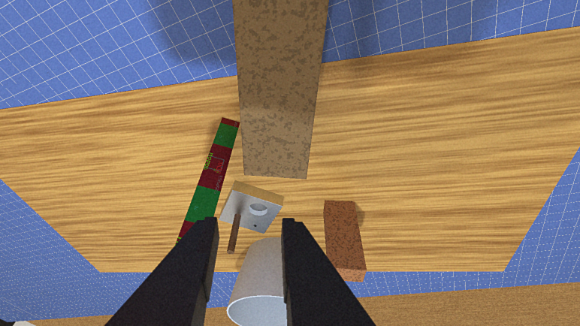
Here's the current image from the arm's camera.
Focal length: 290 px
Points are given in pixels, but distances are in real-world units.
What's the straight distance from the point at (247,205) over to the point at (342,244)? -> 11.2 cm
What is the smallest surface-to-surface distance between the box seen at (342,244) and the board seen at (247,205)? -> 4.8 cm
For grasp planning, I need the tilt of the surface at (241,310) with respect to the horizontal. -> 81 degrees
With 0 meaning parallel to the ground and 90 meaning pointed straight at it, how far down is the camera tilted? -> 47 degrees
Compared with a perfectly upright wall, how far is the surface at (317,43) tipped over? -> 90 degrees
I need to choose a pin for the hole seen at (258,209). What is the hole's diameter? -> 2.3 cm
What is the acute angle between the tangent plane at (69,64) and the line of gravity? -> 90 degrees
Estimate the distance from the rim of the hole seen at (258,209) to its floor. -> 0.7 cm
